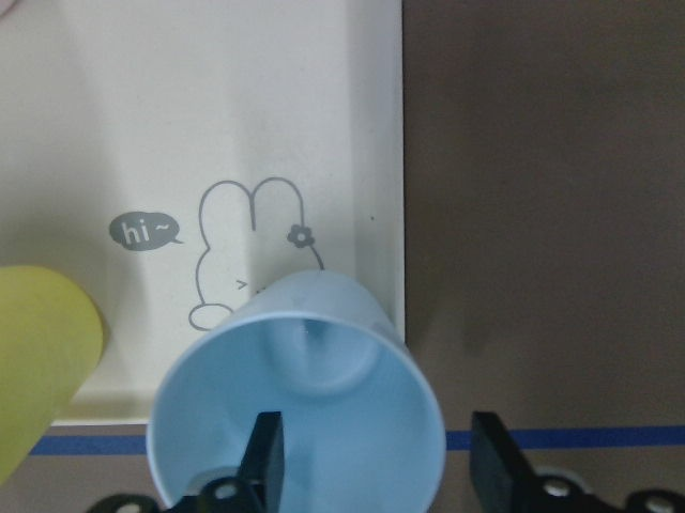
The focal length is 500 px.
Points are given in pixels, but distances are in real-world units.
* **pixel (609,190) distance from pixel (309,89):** 12.5 centimetres.
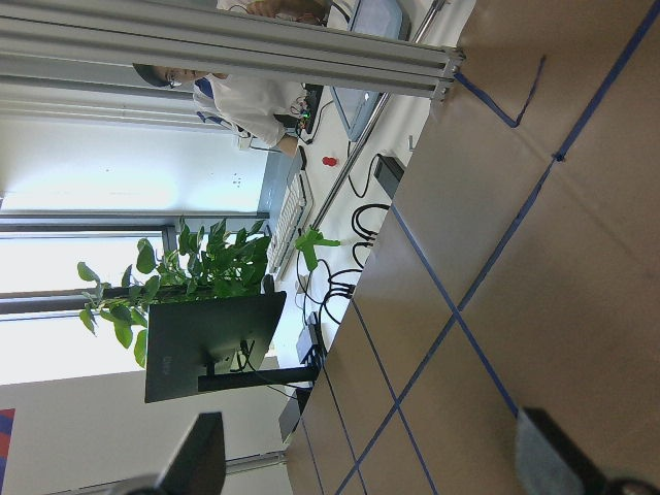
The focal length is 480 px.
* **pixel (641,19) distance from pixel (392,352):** 58.9 centimetres.
